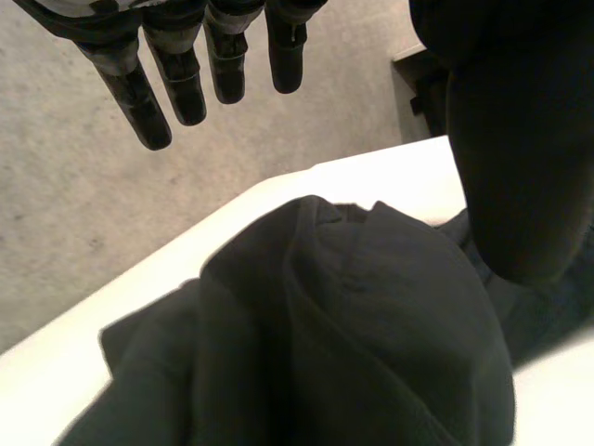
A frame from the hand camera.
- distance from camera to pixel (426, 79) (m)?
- 1.568 metres.
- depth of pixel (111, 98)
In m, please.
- 0.686 metres.
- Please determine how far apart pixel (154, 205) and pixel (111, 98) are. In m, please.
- 0.216 metres.
